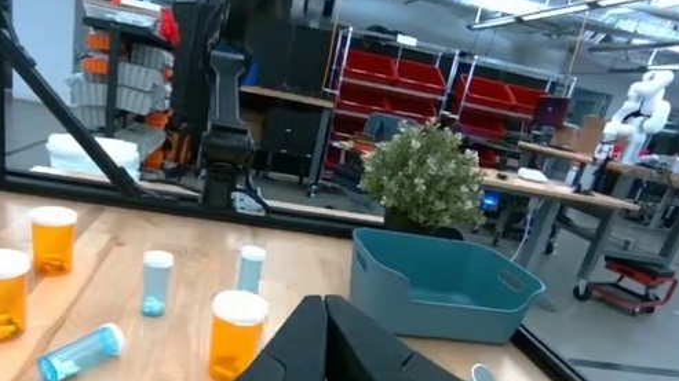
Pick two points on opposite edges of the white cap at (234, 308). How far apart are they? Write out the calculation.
Physical size ≈ 4.5 cm
Opposite edges: (212, 308), (269, 308)
Apparent size = 269 − 212 = 57 px
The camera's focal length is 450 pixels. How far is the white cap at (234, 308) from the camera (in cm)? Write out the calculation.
Distance = focal length × physical size ÷ apparent size = 450 × 4.5 ÷ 57 = 35.5 cm
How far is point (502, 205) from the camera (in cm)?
373.5
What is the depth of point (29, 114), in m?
4.646
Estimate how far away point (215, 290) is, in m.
0.515
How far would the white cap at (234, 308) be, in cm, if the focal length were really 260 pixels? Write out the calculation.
Distance = focal length × physical size ÷ apparent size = 260 × 4.5 ÷ 57 = 20.5 cm
